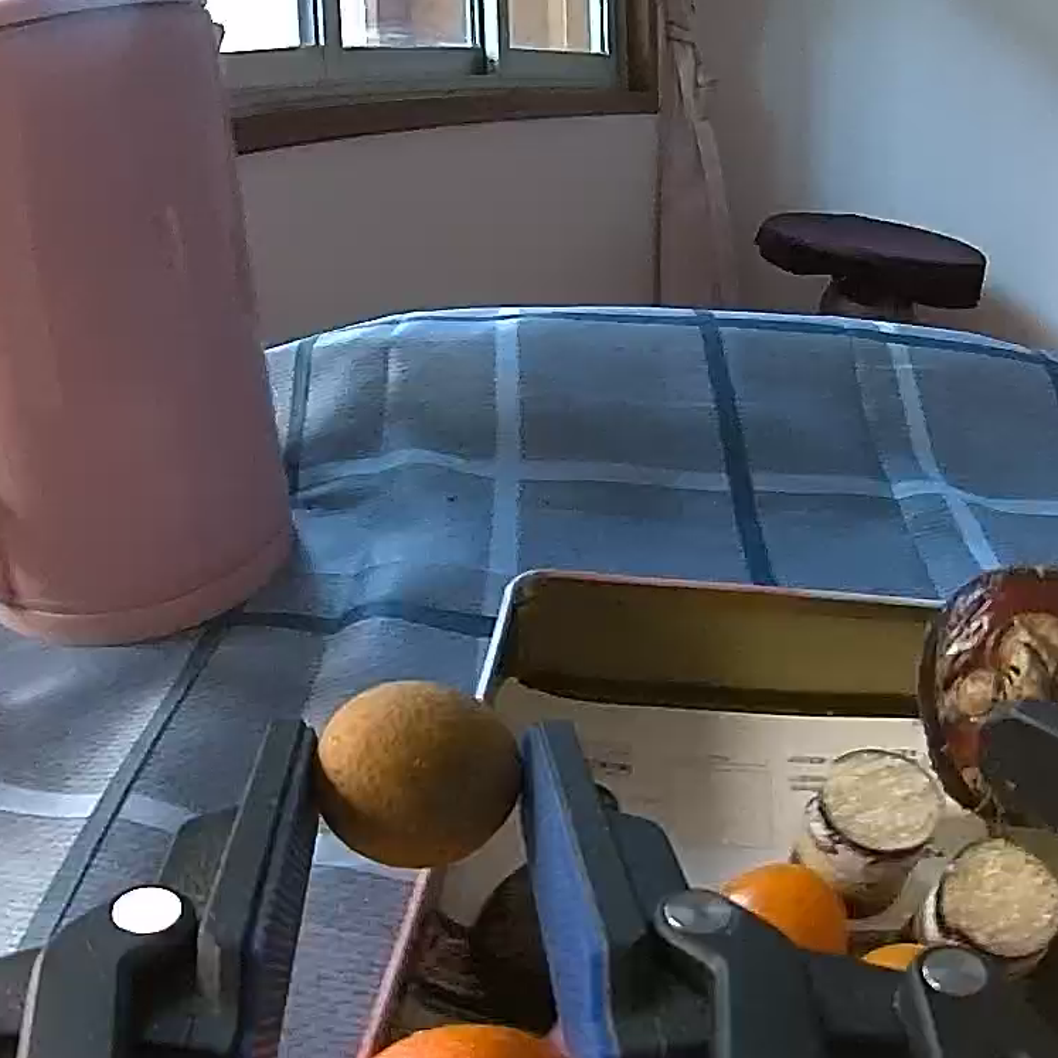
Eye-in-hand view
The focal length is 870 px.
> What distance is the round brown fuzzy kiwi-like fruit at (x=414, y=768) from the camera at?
105mm
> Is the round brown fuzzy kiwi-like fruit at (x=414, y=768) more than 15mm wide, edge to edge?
Yes
